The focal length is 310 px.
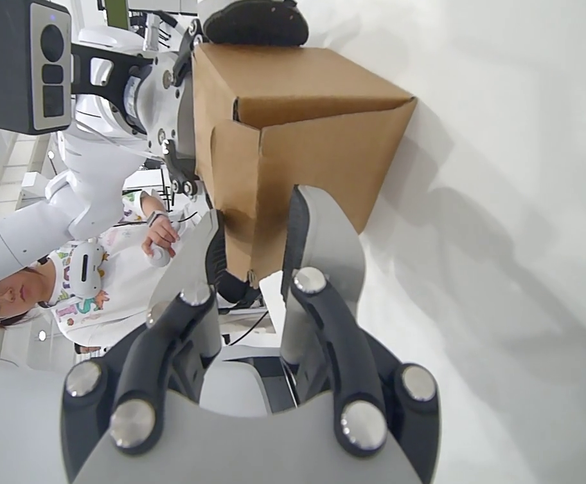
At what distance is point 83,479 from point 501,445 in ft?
0.463

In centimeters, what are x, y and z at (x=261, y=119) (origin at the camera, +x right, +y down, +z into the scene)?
(-1.1, -4.5, 10.6)

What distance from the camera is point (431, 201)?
13.1cm

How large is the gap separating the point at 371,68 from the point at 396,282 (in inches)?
4.27

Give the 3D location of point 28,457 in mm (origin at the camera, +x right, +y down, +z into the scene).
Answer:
(-295, 246, 321)

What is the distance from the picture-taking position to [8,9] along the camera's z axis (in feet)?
0.392

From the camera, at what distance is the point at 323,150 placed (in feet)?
0.386

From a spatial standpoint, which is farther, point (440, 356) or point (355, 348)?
point (440, 356)

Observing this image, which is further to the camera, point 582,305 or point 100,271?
point 100,271

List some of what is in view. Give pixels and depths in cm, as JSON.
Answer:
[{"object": "carton", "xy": [312, 161], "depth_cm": 11.8}]

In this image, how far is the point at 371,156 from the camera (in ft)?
0.439

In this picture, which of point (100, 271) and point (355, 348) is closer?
point (355, 348)

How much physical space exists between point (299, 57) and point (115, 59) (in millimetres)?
142

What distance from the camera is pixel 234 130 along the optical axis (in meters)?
0.106

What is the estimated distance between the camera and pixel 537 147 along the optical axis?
0.296ft

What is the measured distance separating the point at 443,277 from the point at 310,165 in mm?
73

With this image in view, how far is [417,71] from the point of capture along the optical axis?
0.122m

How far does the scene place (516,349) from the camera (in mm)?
111
